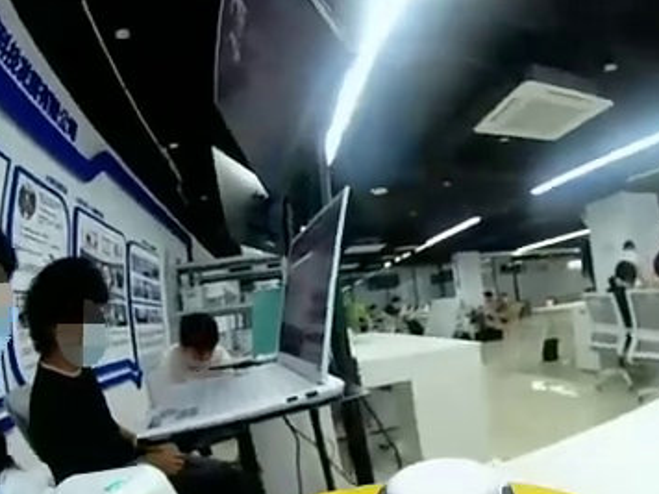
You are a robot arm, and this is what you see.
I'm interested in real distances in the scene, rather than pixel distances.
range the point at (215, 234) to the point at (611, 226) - 5.29 m.
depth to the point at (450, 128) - 3.68 m.
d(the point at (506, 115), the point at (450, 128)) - 0.71 m.
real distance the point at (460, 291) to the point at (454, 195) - 1.31 m.
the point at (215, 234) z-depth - 5.56 m.
